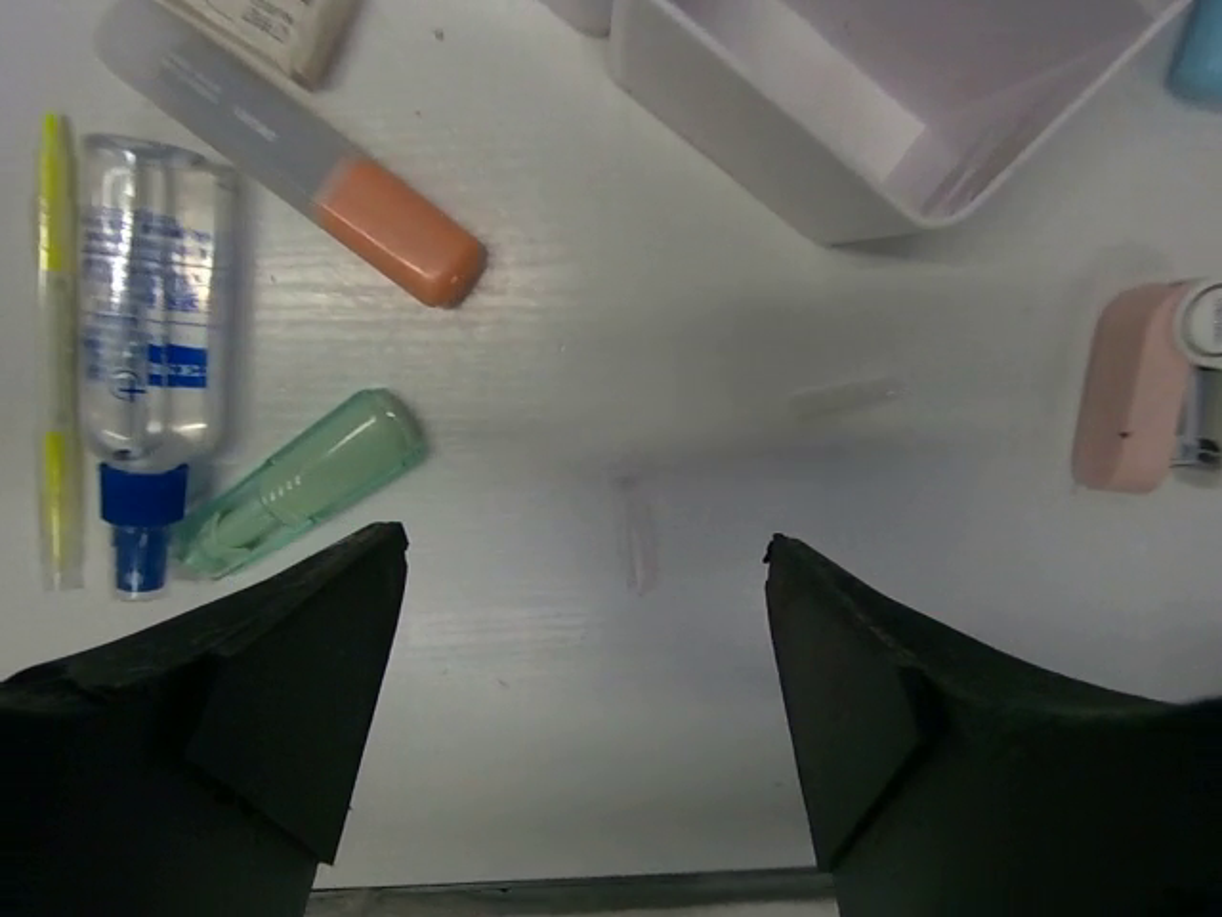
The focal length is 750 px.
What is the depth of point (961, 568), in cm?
24.9
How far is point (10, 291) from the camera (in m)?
0.225
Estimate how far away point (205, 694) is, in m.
0.078
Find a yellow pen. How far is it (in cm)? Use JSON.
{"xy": [62, 511], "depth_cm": 23.4}
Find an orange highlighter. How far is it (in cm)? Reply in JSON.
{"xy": [270, 134], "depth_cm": 20.5}
